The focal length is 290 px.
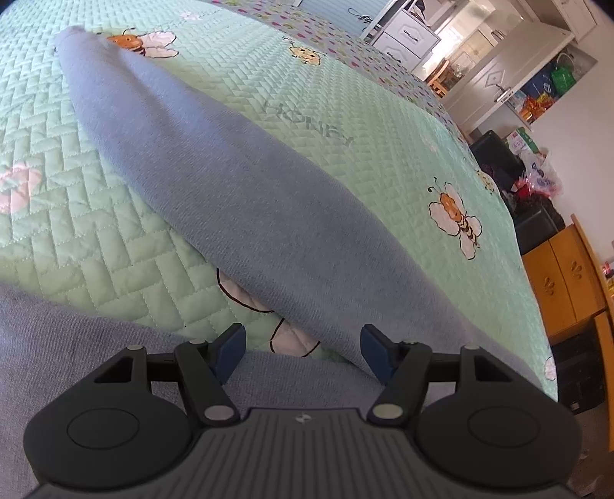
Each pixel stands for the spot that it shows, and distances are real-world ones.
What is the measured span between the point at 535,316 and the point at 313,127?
0.56 m

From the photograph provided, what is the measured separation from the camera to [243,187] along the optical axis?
211mm

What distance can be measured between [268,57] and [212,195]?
0.38 meters

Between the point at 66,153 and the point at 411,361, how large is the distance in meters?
0.26

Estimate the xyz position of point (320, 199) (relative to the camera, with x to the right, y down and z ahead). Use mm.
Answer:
(14, -51, 238)

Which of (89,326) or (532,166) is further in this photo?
(532,166)

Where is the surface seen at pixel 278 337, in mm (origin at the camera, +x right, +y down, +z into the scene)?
(-16, 51, 183)

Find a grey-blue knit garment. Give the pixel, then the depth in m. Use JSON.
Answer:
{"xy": [215, 191], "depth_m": 0.200}

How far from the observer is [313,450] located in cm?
5.1

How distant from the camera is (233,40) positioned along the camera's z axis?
0.39m

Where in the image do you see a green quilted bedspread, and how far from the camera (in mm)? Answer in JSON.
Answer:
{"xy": [345, 107], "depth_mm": 439}

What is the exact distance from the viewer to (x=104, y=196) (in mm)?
164

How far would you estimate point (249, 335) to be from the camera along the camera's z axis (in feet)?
0.57

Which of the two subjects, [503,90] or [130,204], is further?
[503,90]

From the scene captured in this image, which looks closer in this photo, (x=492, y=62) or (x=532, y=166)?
(x=532, y=166)

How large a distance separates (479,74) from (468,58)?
1923mm

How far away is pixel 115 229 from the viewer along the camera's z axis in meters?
0.16

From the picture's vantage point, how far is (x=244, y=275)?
183 mm

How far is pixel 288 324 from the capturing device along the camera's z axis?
0.19m

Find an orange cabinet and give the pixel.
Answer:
(560, 276)
